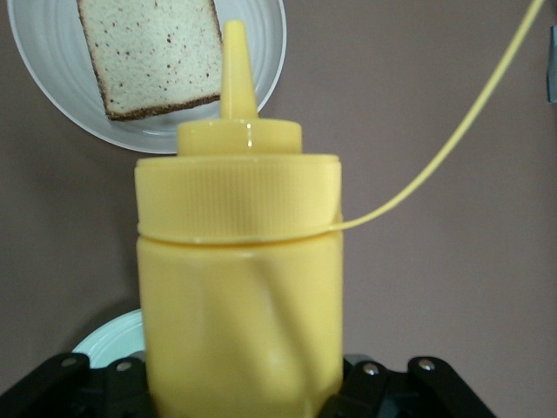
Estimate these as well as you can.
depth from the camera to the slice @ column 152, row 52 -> 26.2 cm
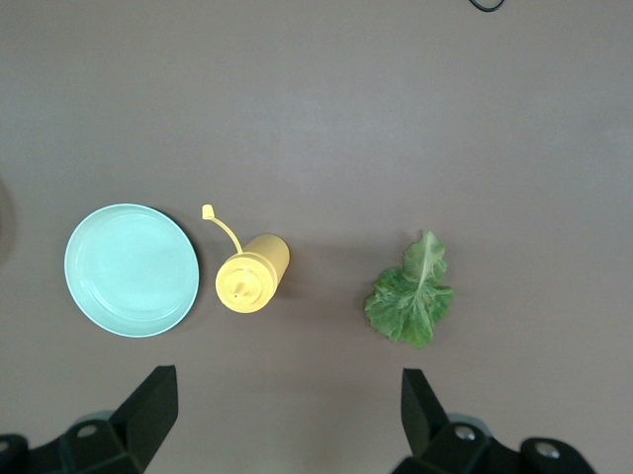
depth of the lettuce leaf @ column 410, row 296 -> 54.5 cm
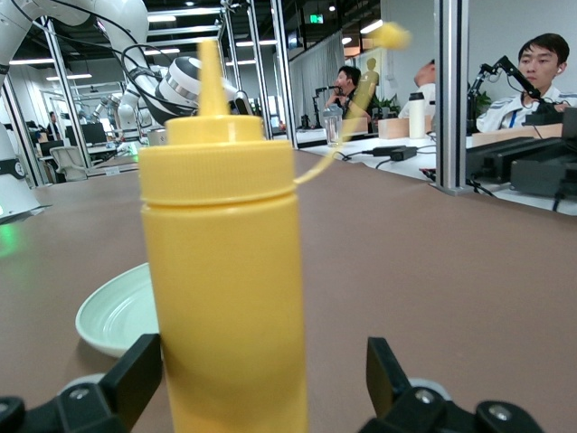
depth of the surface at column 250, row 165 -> 11.1 cm
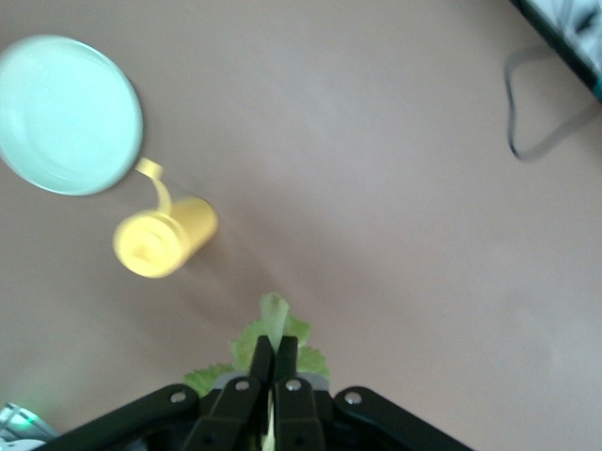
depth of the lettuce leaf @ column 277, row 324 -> 15.6 cm
